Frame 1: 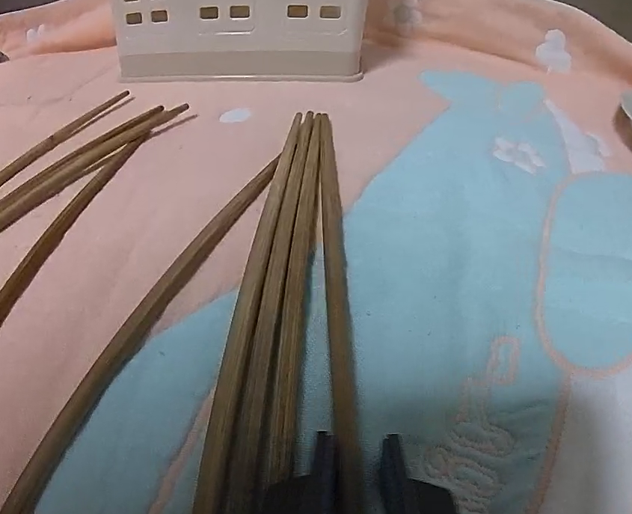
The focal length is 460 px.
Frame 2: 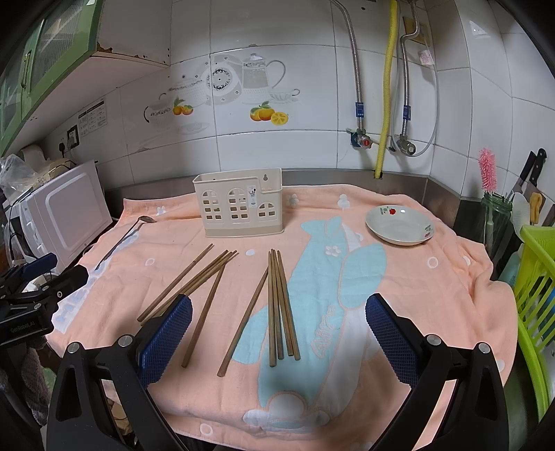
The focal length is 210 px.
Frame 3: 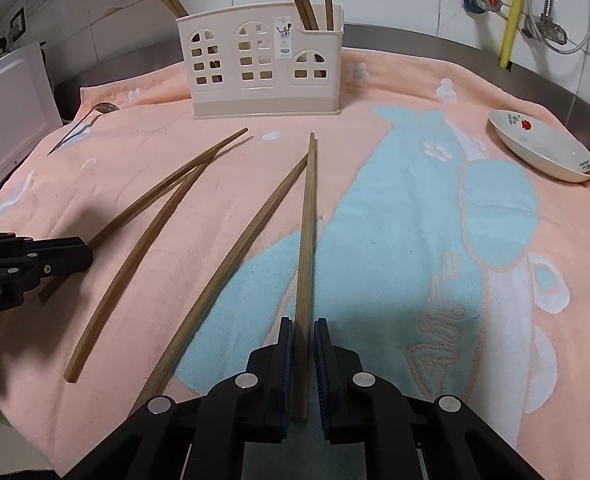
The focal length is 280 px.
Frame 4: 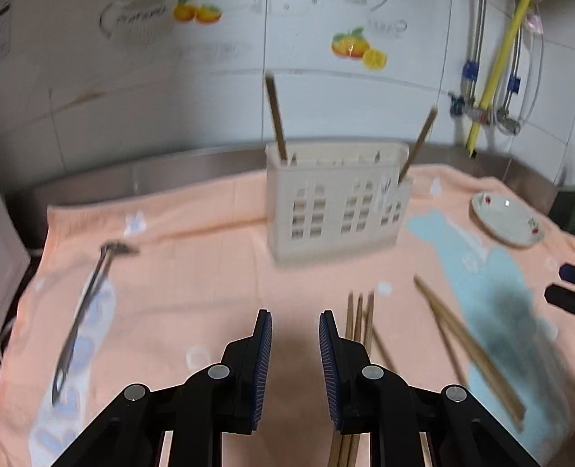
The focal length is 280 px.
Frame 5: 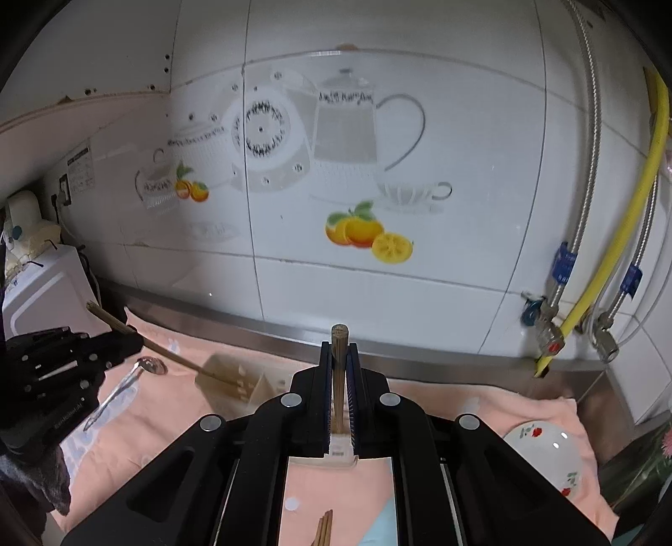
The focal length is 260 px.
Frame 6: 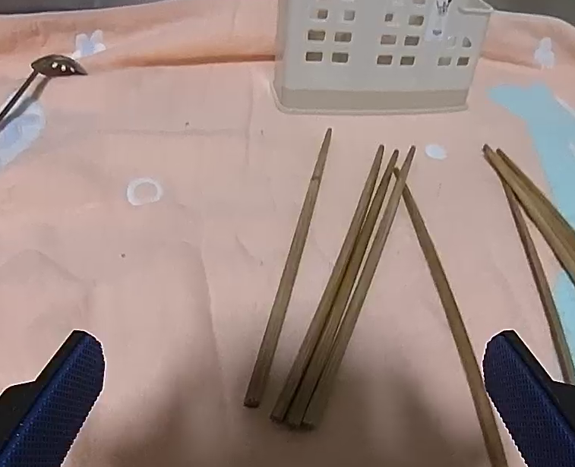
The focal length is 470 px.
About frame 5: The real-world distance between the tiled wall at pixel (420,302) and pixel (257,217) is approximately 228 mm.
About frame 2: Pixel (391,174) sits 539 mm from the camera.
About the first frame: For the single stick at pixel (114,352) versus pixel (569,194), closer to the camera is the single stick at pixel (114,352).
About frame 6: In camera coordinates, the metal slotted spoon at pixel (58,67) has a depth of 395 mm.
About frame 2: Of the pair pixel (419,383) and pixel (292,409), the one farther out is pixel (292,409).
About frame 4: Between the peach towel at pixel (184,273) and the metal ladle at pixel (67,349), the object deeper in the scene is the peach towel.
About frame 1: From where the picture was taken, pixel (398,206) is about 209 mm away.
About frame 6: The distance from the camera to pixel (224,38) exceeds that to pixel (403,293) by 183 mm.
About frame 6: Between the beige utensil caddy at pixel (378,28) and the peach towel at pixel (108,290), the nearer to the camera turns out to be the peach towel.
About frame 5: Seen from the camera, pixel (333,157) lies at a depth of 244 mm.
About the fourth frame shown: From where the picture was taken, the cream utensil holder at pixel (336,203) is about 310 mm away.
